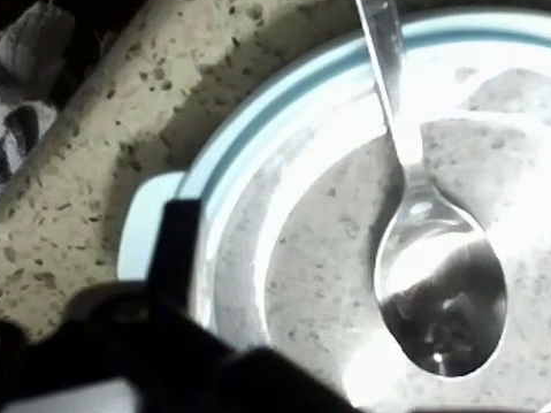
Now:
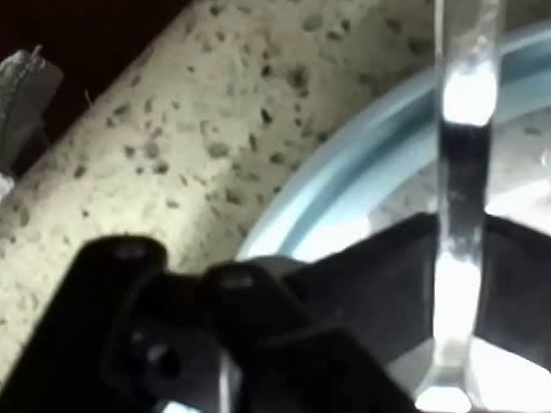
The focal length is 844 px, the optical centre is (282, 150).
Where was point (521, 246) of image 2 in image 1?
moved
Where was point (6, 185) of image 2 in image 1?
[51, 112]
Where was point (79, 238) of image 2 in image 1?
[115, 141]
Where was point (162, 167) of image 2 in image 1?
[168, 85]
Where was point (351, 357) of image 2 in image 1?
on the gripper
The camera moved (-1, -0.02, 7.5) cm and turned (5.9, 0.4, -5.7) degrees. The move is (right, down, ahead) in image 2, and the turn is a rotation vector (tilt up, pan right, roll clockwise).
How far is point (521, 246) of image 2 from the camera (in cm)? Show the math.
Match in image 1: it moved, so can't triangulate
Depth by eye ≈ 13.3 cm
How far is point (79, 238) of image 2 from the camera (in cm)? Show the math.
Match in image 1: (115, 141)
Lens distortion: small
Without the rotation = (115, 141) rotated by (-5.9, -0.4, 5.7) degrees = (106, 211)
Parallax in x = 106 − 79 = 27 px
Pixels from centre = 106 − 282 = -176 px
Depth = (focal length × move right − pixels from centre × move ahead) / parallax = (844 × (-1) − (-176) × 7.5) / 27 = (-844 − (-1320)) / 27 = 476 / 27 = 17.6 cm
